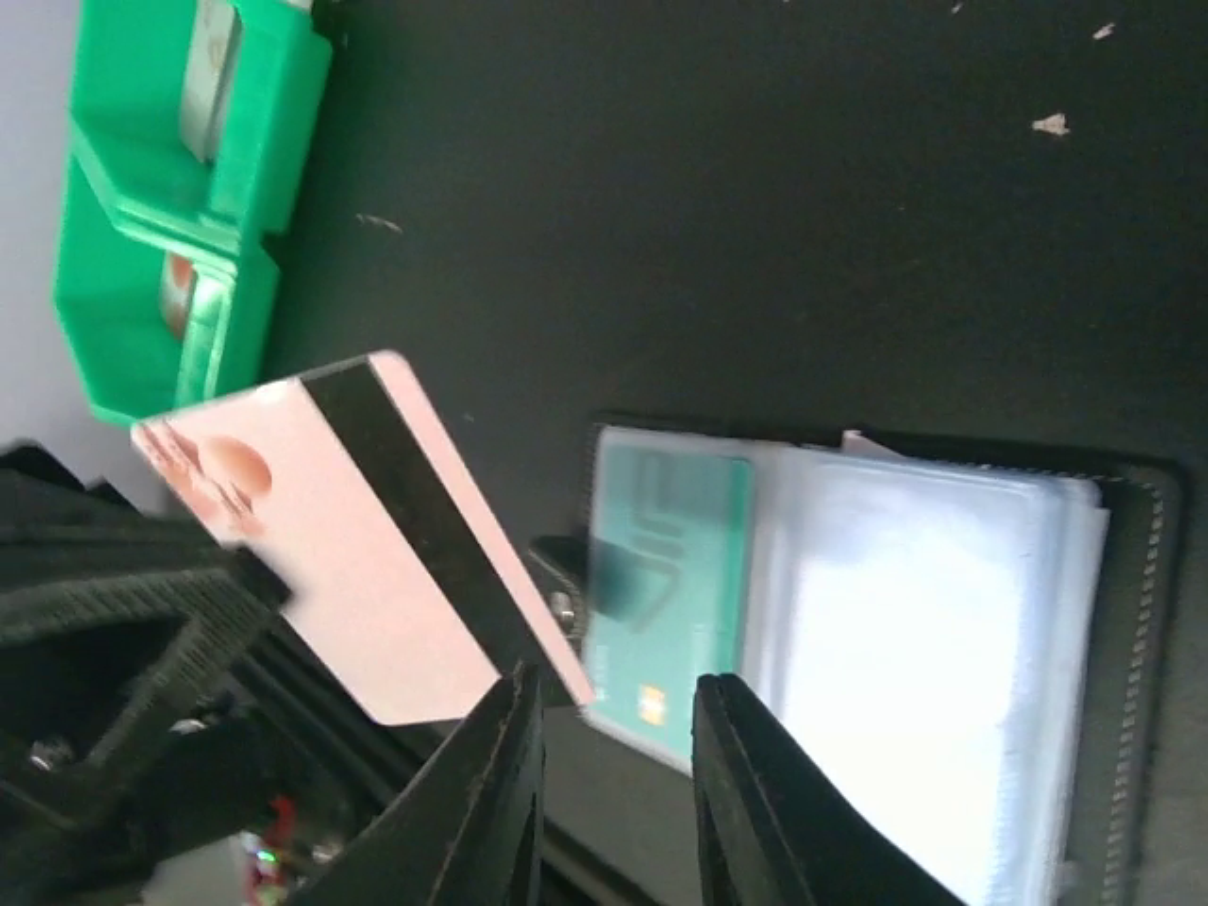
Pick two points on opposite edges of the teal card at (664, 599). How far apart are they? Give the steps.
True size: about 8.9 cm
Endpoints: (655, 755), (674, 452)
Size in the image = sqrt((674 - 655)^2 + (755 - 452)^2) = 304 px
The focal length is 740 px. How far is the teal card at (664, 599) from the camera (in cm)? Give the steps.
Distance from the camera = focal length * true size / size in the image = 740 * 8.9 / 304 = 21.7 cm
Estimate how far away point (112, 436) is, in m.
0.603
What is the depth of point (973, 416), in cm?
16.2
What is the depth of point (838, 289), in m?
0.184
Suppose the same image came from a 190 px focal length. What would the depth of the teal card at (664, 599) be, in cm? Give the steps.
Distance from the camera = focal length * true size / size in the image = 190 * 8.9 / 304 = 5.6 cm
